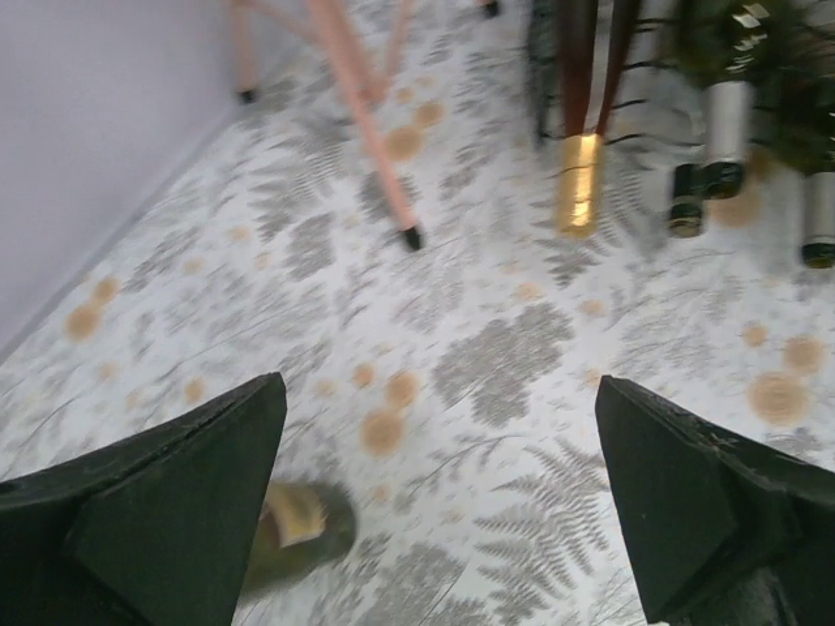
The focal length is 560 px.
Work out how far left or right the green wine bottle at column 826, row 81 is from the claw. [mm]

Right 288 mm

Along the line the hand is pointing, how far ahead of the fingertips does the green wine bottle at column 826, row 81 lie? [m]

About 0.325 m

